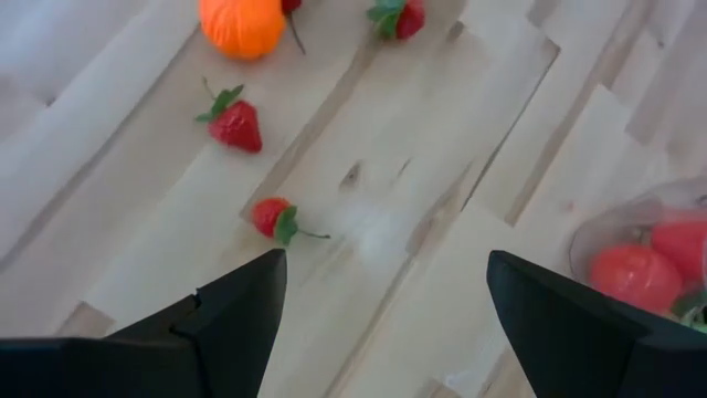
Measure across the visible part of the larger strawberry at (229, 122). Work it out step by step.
True size ≈ 3.6 cm
Edge pixels: (225, 144), (237, 86)
Apparent size = √((237 − 225)² + (144 − 86)²) = 59 px
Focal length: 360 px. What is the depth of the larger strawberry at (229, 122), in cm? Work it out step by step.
Depth = focal length × true size / apparent size = 360 × 3.6 / 59 = 22.0 cm
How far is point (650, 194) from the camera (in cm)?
31.2
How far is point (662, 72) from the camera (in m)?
0.324
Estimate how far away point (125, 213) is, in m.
0.226
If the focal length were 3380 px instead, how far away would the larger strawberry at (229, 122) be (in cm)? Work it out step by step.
Depth = focal length × true size / apparent size = 3380 × 3.6 / 59 = 206.2 cm
